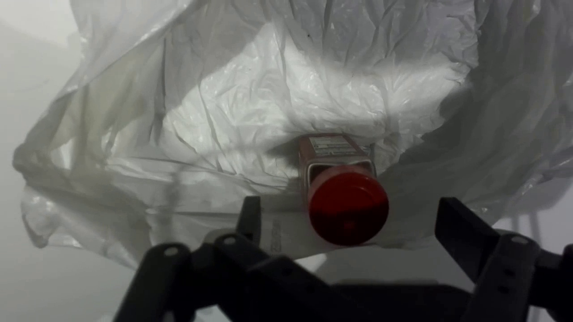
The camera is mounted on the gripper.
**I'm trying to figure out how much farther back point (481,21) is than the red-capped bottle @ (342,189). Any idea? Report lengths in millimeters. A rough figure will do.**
Depth difference is 79 millimetres.

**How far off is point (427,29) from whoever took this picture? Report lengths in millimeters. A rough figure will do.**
The depth is 251 millimetres.

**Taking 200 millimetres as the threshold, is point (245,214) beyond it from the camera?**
No

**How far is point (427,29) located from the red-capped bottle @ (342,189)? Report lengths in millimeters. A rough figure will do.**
Somewhere around 160 millimetres.

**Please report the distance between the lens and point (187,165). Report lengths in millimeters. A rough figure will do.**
Around 247 millimetres.

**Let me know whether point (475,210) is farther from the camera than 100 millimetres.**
Yes

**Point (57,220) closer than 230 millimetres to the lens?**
Yes

